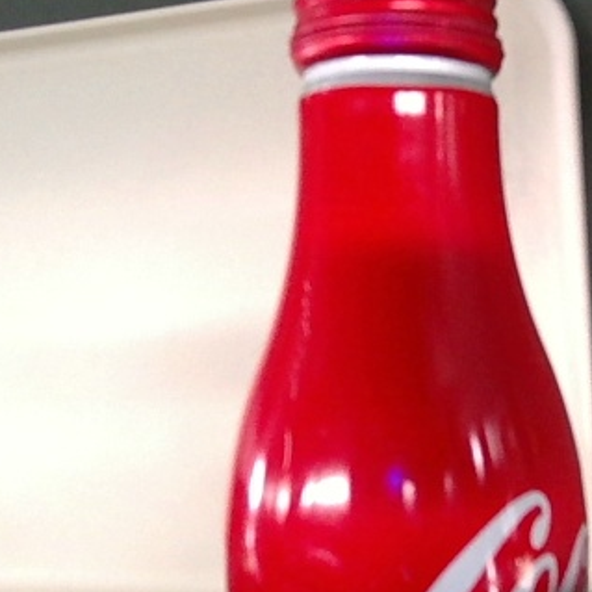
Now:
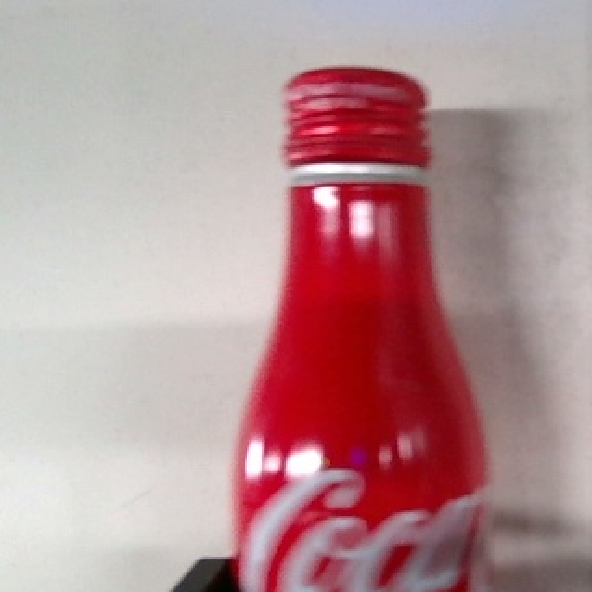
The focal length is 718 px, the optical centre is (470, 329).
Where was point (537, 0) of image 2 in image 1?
hidden
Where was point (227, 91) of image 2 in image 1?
[288, 93]
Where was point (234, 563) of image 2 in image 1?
on the gripper
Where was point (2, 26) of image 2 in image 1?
[134, 54]
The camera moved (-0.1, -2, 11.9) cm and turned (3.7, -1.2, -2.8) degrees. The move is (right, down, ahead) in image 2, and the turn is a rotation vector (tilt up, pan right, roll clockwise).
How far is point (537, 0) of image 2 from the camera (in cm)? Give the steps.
In image 1: hidden, so can't triangulate
Estimated depth: about 17.2 cm
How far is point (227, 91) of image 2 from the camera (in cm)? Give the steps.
In image 1: (288, 93)
Lens distortion: small
Corrected for the turn = (288, 93) rotated by (-3.7, 1.2, 2.8) degrees = (318, 136)
Parallax in x = 318 - 227 = 91 px
Pixels from centre = 318 - 470 = -152 px
Depth = (focal length * move right - pixels from centre * move ahead) / parallax = (718 * (-0.1) - (-152) * 11.9) / 91 = (-71.8 - (-1808.8)) / 91 = 1737 / 91 = 19.1 cm
